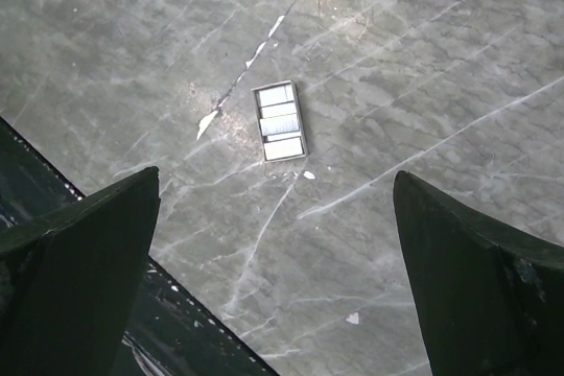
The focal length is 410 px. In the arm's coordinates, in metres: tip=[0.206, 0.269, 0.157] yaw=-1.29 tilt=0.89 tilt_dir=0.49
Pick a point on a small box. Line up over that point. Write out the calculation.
Small box: pixel (278, 111)
Going straight down, the gripper lands at: (336, 153)
Error right in the image ≈ -0.040 m
Error up in the image ≈ 0.029 m
Image right, in the arm's axes = (cos(yaw), sin(yaw)) = (cos(-1.29), sin(-1.29)) = (0.277, -0.961)
Image up, in the arm's axes = (-sin(yaw), cos(yaw)) = (0.961, 0.277)
Move = error right × image right + error up × image up = -0.040 × (0.277, -0.961) + 0.029 × (0.961, 0.277) = (0.017, 0.046) m
New position = tip + move = (0.206, 0.269) + (0.017, 0.046) = (0.223, 0.315) m
Length of the move = √(0.017² + 0.046²) = 0.049 m
Lined up before moving (within 0.02 m)? 0.049 ≥ 0.02, so no
